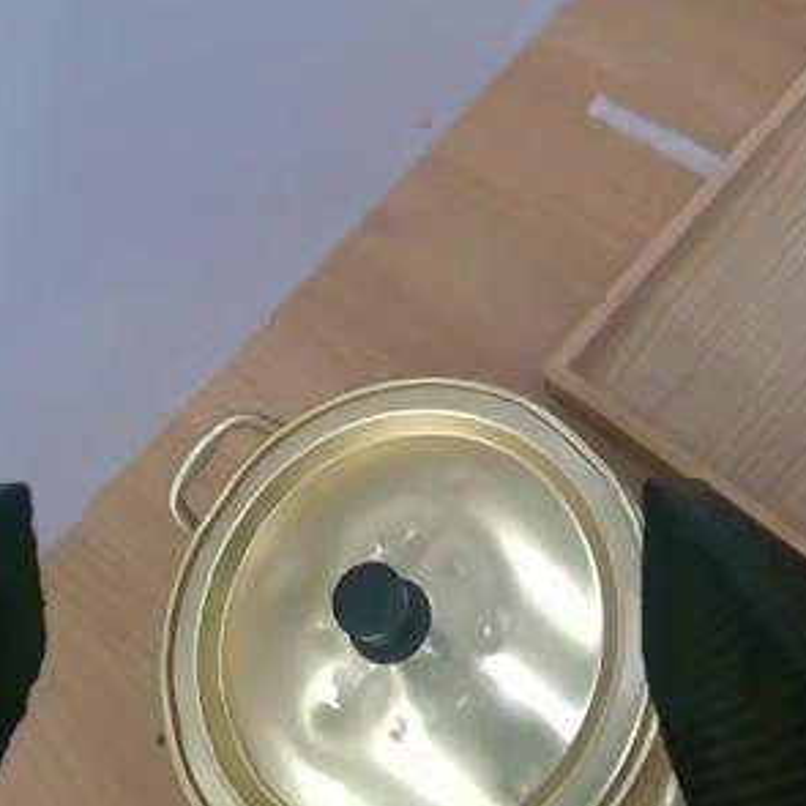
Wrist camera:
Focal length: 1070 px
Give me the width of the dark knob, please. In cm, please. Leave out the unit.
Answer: 3.2
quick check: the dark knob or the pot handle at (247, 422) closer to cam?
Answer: dark knob
